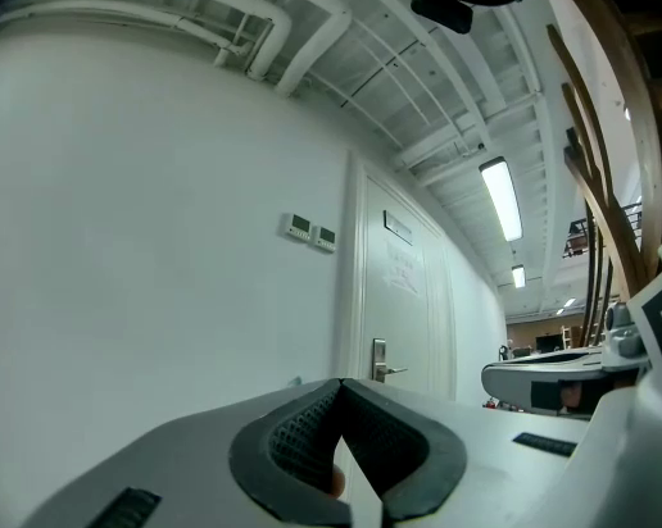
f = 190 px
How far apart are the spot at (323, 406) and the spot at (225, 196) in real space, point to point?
0.64 m
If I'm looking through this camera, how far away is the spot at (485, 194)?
1.80 m
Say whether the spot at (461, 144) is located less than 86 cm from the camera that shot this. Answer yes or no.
No
